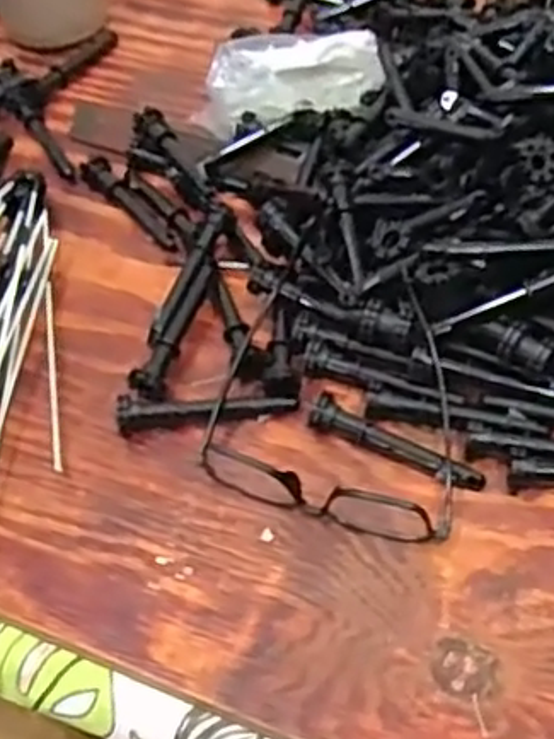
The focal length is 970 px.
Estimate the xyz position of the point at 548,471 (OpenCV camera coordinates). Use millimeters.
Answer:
(131, 50, 460)

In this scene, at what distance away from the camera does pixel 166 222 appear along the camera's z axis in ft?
2.060

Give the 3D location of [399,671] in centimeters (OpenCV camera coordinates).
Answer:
(5.4, 13.4, 41.9)

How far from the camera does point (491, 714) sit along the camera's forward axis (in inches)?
15.76

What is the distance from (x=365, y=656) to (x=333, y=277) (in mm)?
224

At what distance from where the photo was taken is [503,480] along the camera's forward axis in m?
0.475

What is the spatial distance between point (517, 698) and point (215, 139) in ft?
1.476

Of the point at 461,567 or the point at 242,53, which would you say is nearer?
the point at 461,567

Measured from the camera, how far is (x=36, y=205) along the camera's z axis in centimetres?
62.5

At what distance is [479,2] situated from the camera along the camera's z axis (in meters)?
0.778

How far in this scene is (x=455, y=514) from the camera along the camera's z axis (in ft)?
1.521

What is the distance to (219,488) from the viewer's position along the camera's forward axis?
19.40 inches

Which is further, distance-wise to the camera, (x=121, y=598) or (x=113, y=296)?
(x=113, y=296)

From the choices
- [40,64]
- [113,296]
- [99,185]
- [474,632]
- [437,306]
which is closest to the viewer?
[474,632]

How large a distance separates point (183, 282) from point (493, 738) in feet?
1.016

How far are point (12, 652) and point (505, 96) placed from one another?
422mm

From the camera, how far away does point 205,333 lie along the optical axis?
569mm

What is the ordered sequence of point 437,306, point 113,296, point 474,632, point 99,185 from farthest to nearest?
point 99,185 → point 113,296 → point 437,306 → point 474,632

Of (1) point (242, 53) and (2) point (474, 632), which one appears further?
(1) point (242, 53)

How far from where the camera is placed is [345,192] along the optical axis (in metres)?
0.576

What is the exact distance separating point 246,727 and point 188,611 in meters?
0.063

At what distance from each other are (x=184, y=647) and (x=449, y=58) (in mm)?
408

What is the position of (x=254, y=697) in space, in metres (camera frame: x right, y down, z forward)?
(-0.010, 0.144, 0.419)
